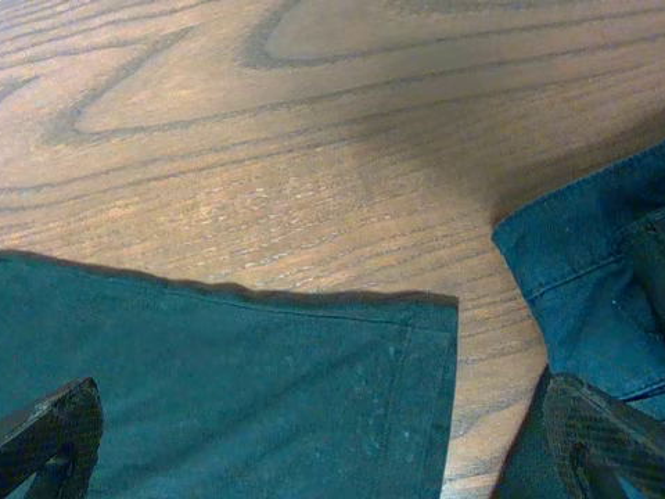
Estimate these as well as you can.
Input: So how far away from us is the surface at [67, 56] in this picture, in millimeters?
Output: The depth is 283 millimeters.
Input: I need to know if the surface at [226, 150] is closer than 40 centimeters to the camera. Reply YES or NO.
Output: YES
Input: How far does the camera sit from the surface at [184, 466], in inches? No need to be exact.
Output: Its depth is about 10 inches.
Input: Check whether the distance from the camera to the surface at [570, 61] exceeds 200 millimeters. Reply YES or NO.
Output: YES
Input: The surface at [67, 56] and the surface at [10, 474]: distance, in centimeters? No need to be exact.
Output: The distance is about 30 centimeters.
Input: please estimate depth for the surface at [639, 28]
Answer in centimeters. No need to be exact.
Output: It's 23 centimeters away.
